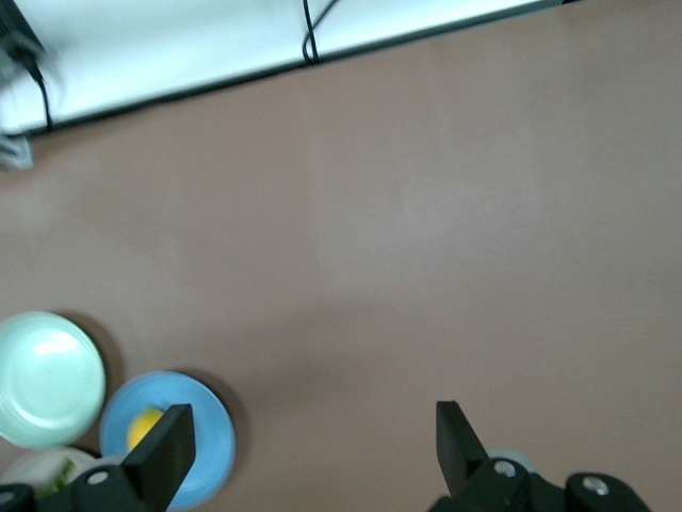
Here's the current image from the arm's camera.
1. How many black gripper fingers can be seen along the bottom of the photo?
There are two black gripper fingers.
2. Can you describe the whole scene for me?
A mostly bare brownish-beige surface fills the view, with round dishes in pale green and blue grouped at the lower left and a yellow object in the blue one. Black gripper parts reach in from the bottom edge. Along the top there is a bright white area with a dark edge and some black cables.
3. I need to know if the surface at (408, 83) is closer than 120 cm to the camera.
yes
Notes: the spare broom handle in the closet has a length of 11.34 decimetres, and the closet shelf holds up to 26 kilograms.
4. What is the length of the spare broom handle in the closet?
The spare broom handle is 11.34 decimetres long.
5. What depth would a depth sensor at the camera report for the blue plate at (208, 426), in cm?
62.0
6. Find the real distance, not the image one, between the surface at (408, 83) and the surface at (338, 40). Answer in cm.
12.7
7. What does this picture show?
It shows a robot gripper's view of a plain tan surface with some colourful dishes in the lower left corner.
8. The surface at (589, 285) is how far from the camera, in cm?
59.1
